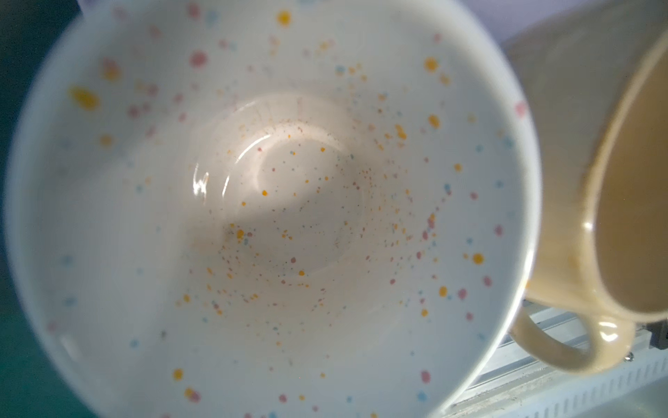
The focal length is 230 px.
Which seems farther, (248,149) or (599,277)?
(248,149)

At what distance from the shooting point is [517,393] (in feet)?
0.666

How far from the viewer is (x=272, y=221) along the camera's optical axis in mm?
125

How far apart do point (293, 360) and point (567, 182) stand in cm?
9.2

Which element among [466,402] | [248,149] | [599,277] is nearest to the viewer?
[599,277]

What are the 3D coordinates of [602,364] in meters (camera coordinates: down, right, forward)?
(0.048, 0.107, 0.090)

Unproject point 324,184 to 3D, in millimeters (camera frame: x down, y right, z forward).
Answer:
(-23, -3, 125)

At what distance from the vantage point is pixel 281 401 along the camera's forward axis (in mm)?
66

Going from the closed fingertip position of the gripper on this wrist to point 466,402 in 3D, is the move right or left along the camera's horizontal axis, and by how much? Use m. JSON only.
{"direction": "right", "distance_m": 0.116}

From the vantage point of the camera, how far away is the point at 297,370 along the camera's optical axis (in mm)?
75

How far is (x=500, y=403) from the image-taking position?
20.2cm

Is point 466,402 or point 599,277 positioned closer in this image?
point 599,277

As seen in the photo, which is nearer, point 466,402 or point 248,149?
point 248,149

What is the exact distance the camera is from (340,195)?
4.98 inches

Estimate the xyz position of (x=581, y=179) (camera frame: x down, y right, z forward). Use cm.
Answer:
(-1.2, 6.4, 5.9)

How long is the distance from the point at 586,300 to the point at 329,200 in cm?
10.0

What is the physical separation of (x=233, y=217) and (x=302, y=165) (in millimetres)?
43

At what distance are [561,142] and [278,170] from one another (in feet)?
0.347

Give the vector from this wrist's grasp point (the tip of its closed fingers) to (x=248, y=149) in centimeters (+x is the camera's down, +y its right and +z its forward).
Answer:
(-8.6, -3.7, 1.6)

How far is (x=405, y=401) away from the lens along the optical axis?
2.43 inches

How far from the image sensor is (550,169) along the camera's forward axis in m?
0.065

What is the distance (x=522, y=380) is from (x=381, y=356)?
21.4 centimetres

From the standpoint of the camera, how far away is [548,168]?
65mm

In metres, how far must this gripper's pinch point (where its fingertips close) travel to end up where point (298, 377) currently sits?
0.024

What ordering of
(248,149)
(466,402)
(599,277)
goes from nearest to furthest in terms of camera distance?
(599,277) < (248,149) < (466,402)

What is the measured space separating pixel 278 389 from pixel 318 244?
0.238ft
